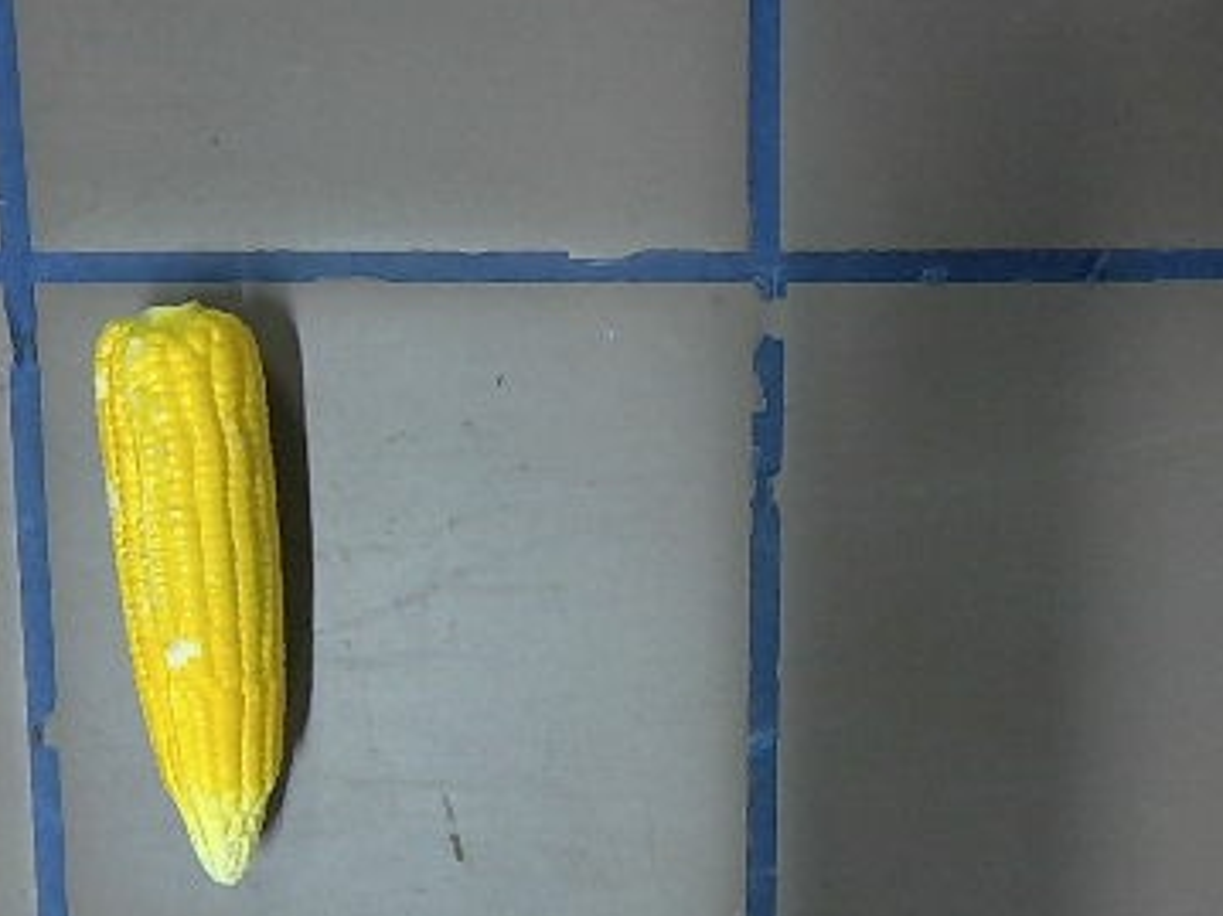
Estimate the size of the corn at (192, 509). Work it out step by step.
True size: about 18.6 cm
Opposite edges: (169, 309), (237, 880)
Size in the image = sqrt((237 - 169)^2 + (880 - 309)^2) = 575 px
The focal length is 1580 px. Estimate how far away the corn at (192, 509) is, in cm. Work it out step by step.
Depth = focal length * true size / size in the image = 1580 * 18.6 / 575 = 51.1 cm
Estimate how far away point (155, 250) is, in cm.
49.7
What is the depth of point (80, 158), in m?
0.493
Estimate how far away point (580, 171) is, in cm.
49.0
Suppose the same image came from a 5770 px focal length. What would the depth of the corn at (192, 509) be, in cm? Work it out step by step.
Depth = focal length * true size / size in the image = 5770 * 18.6 / 575 = 186.6 cm
